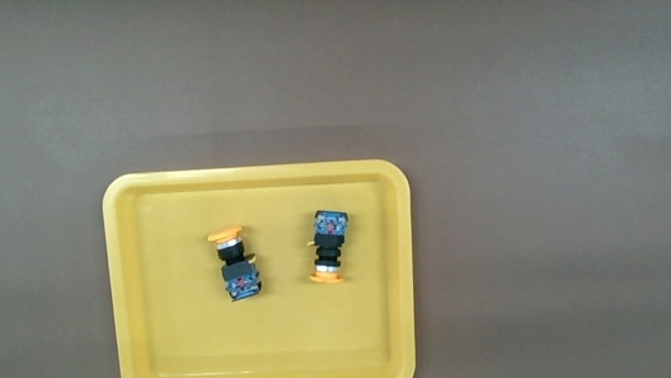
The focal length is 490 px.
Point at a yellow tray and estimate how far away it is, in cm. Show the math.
Pixel: (305, 339)
Edges: (112, 292), (412, 276)
Span in the image = √((412 - 112)² + (292 - 276)²) = 300 px
True span ≈ 33.3 cm
Depth = focal length · true span / span in the image = 490 · 33.3 / 300 = 54.4 cm
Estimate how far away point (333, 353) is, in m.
0.58
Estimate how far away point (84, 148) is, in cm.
55.6
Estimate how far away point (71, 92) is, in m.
0.55
